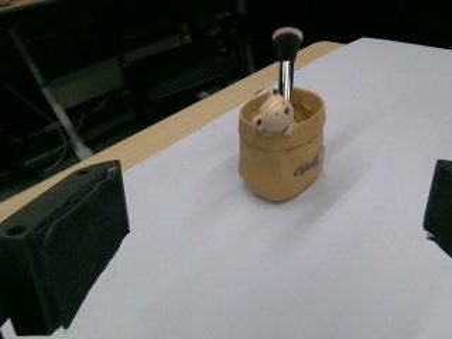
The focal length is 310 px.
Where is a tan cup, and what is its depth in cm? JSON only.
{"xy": [280, 158], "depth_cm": 25.5}
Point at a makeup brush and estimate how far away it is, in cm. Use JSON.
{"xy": [288, 34], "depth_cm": 26.4}
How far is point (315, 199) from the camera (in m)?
0.285
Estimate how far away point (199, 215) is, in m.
0.289
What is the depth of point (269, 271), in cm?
23.5
